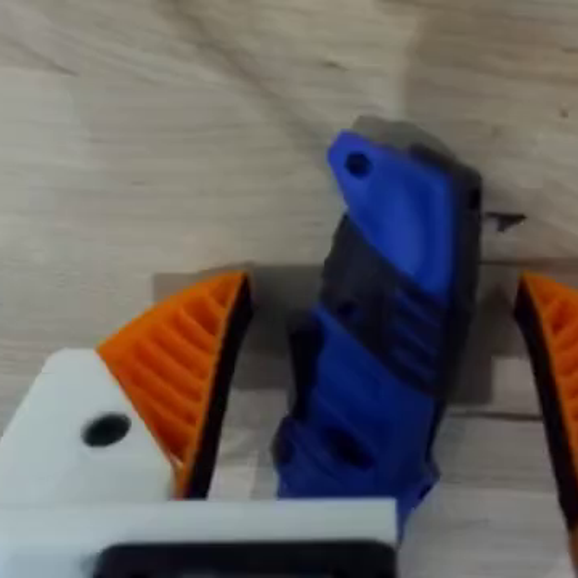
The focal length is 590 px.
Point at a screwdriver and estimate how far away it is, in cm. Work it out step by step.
Position in the image: (387, 321)
Edge pixels: (309, 310), (465, 339)
Size in pixels = sqrt((465 - 309)**2 + (339 - 310)**2) = 159 px
Actual size ~ 4.7 cm
Distance from the camera = focal length * actual size / size in pixels = 590 * 4.7 / 159 = 17.4 cm
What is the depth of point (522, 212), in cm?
19.4
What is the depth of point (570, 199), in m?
0.193
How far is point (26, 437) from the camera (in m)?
0.137
